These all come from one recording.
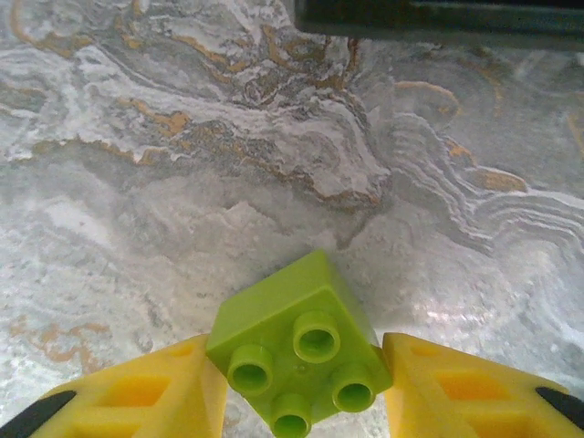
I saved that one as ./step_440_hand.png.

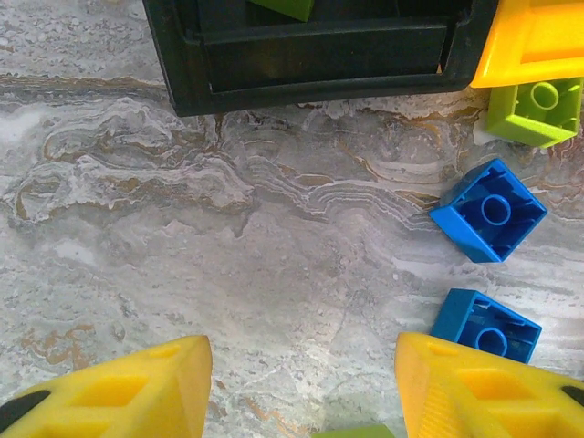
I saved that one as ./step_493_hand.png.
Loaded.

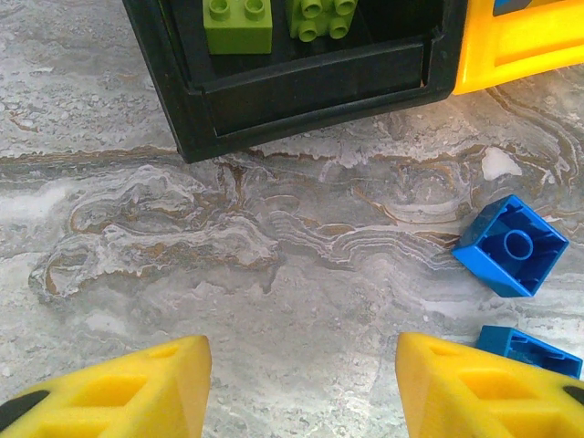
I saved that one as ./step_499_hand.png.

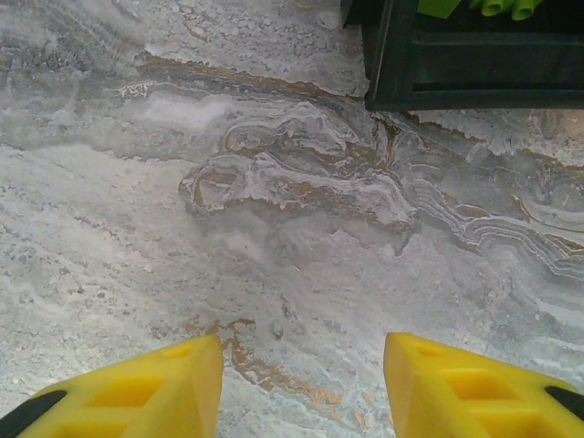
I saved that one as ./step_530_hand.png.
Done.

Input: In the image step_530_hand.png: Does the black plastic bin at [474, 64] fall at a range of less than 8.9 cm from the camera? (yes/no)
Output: no
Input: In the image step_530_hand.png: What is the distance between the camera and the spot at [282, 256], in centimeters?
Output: 15.5 cm
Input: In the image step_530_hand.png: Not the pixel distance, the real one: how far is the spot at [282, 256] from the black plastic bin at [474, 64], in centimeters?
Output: 10.6 cm
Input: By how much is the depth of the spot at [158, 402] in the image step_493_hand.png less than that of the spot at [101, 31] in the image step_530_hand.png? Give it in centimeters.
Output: 9.7 cm
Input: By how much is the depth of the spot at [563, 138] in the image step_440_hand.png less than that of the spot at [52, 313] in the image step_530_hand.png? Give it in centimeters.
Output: 5.3 cm
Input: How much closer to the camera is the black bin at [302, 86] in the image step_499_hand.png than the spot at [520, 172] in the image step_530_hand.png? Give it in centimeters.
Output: 3.6 cm
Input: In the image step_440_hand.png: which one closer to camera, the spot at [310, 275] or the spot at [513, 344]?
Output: the spot at [310, 275]
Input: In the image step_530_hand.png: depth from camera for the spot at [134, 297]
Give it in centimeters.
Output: 14.5 cm
